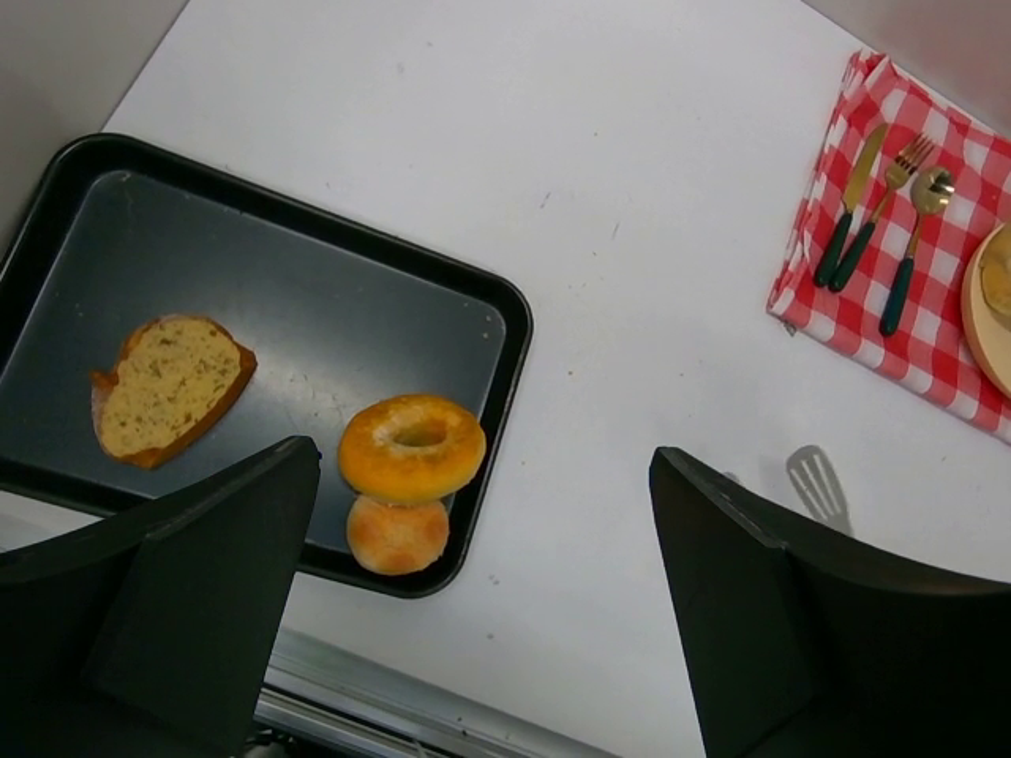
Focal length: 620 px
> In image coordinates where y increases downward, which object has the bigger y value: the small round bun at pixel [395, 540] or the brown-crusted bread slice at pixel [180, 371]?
the small round bun
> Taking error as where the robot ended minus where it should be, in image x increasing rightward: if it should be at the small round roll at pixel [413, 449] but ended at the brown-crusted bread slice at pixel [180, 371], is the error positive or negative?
negative
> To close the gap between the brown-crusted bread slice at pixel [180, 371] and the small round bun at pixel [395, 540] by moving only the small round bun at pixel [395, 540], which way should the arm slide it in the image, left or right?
left
